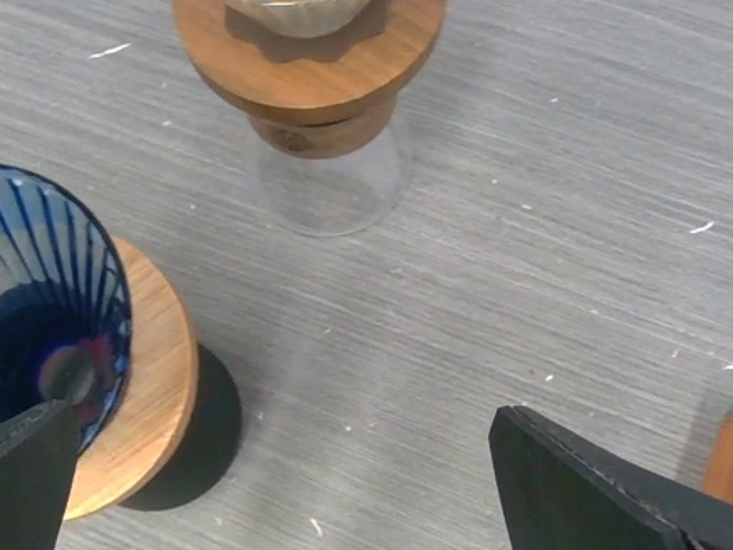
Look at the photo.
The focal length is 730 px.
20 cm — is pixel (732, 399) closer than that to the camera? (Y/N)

N

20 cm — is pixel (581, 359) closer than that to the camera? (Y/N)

N

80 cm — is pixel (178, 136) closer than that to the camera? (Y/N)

Y

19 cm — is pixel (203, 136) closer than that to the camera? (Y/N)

N

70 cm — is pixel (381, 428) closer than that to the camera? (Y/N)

Y

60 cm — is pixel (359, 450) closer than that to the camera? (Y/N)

Y

